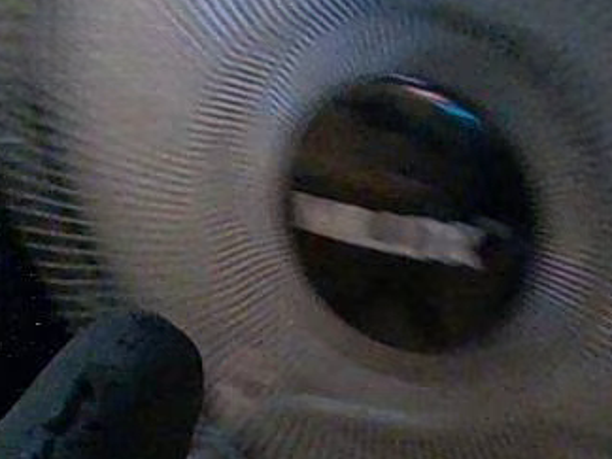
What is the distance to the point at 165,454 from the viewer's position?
87 mm

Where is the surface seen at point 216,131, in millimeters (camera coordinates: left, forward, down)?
(31, 285, -35)

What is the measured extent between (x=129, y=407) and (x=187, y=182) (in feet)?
0.755

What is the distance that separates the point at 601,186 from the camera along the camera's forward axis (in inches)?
8.13

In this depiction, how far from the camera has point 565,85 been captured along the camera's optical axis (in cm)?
20.5

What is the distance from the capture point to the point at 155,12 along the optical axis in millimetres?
284

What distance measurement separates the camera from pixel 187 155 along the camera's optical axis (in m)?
0.301

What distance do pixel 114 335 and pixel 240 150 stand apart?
0.192 metres

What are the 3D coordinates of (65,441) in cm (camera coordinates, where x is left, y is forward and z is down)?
(2.2, 7.2, 1.9)

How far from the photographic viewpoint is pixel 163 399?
0.292 feet

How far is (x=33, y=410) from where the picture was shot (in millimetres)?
75

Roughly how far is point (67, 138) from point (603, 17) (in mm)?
229

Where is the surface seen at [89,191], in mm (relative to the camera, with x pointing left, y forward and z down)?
(92, 347, -16)

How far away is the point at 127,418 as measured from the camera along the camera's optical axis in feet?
0.262

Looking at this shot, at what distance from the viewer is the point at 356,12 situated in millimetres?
236
